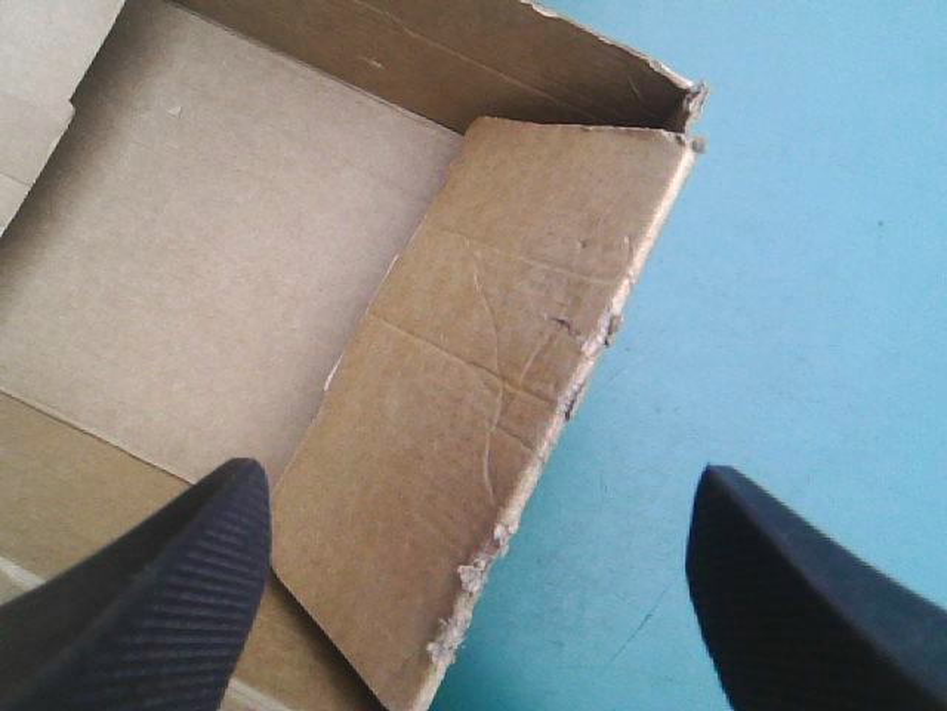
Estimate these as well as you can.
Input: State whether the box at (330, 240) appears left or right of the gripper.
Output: Left
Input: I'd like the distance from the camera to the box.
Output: Roughly 0.308m
